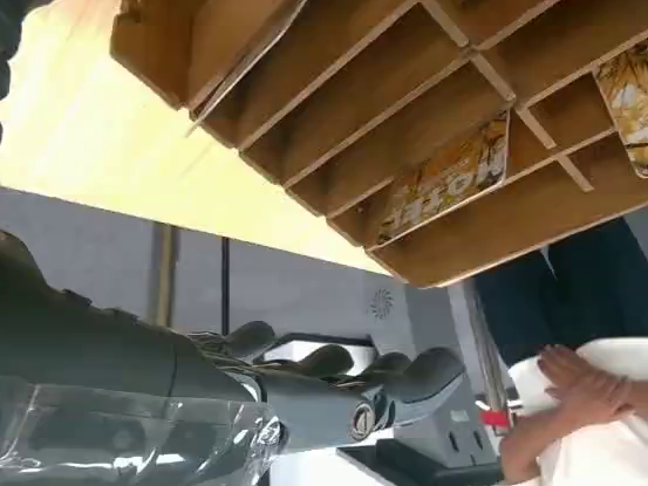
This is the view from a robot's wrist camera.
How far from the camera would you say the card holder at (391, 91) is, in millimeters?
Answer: 181 millimeters
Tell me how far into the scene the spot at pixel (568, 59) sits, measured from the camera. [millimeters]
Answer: 158 millimeters
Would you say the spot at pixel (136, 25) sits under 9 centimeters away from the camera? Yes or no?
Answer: no
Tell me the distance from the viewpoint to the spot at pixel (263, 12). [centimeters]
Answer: 17.1 centimeters
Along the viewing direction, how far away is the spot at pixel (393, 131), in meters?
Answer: 0.212 meters
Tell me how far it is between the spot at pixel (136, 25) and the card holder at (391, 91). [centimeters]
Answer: 10.6 centimeters
